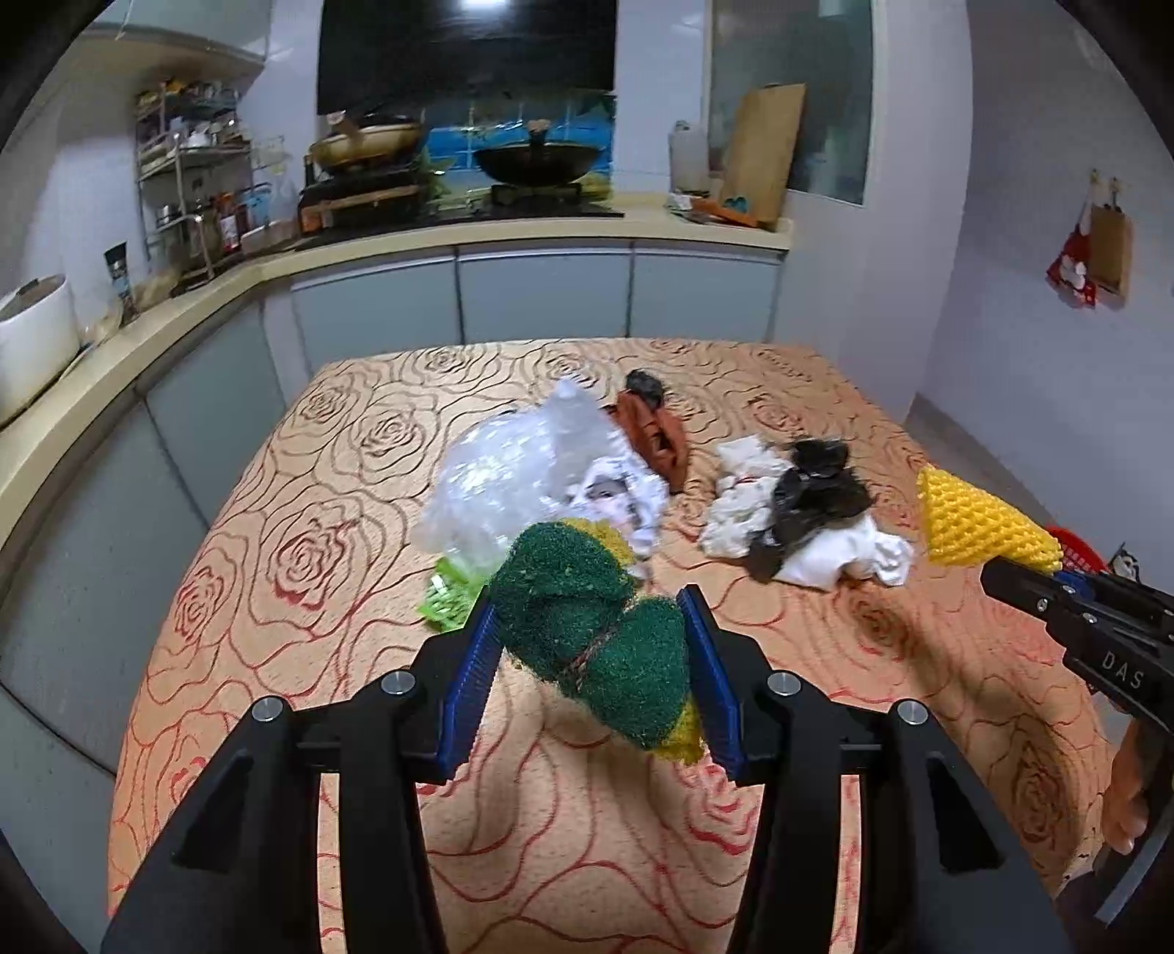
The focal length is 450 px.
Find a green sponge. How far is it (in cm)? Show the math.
Location: (560, 594)
Edge pixels: (557, 684), (635, 586)
Size in pixels = sqrt((635 - 557)**2 + (684 - 586)**2) = 125 px
True size ~ 3.1 cm
Distance = focal length * true size / size in pixels = 450 * 3.1 / 125 = 11.2 cm
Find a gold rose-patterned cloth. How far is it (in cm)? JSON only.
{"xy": [564, 839], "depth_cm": 14.3}
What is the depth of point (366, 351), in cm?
84.8
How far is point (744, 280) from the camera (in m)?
0.932
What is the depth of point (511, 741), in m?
0.177
